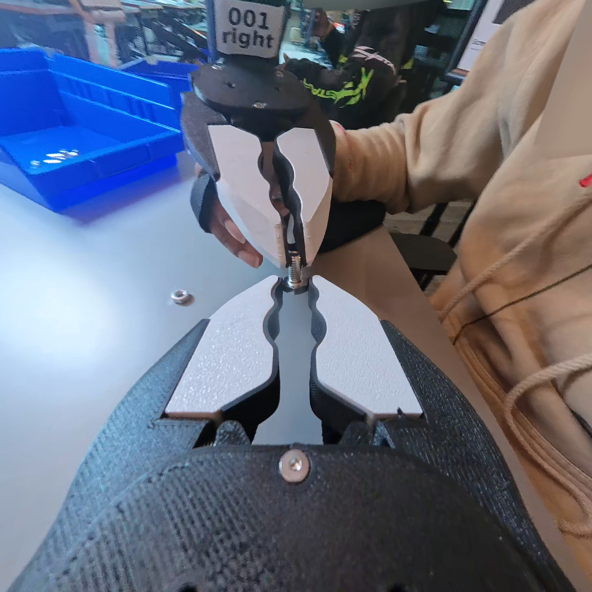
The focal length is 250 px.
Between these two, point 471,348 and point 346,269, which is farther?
point 346,269

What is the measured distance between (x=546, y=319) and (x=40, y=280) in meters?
0.420

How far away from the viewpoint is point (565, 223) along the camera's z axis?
0.573ft

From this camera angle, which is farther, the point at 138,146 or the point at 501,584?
the point at 138,146

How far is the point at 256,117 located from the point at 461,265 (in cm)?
22.2

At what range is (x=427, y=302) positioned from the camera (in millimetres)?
262

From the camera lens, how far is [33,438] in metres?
0.150

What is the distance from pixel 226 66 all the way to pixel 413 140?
27.8 centimetres

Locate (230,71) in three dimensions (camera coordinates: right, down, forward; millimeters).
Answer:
(-42, -145, 160)

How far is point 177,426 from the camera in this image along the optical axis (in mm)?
60

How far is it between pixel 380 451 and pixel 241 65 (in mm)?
223

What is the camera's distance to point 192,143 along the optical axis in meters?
0.134

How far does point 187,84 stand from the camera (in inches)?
20.74

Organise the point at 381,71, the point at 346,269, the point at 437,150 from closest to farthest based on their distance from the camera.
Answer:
1. the point at 346,269
2. the point at 437,150
3. the point at 381,71

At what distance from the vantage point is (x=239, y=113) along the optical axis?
150mm

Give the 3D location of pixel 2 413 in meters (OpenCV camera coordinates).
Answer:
(-0.185, 0.074, 0.156)

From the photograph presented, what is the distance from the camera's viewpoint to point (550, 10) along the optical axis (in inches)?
8.69
